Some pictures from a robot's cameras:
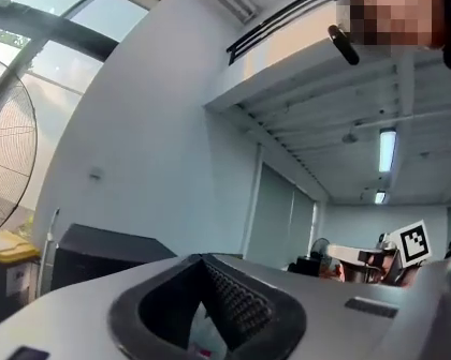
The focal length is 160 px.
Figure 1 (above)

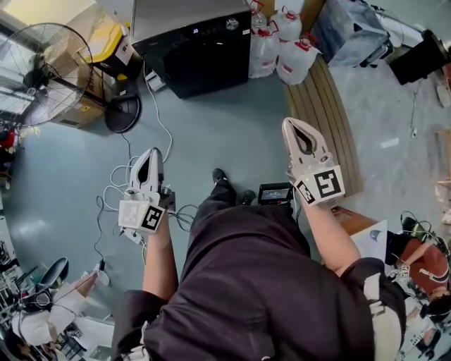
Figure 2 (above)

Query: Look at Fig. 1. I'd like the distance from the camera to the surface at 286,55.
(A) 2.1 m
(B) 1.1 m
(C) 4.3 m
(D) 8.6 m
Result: B
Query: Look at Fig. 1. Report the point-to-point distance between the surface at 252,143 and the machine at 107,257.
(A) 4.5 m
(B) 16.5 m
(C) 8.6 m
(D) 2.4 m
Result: D
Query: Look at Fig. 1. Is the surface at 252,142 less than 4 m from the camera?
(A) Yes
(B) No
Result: A
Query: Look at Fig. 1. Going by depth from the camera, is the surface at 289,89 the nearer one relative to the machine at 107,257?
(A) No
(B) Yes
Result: A
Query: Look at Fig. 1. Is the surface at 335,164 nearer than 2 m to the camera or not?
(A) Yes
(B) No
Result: B
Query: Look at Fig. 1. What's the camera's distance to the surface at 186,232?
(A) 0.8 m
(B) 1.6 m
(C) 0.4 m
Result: B
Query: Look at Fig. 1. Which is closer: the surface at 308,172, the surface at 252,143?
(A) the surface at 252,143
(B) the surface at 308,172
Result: A
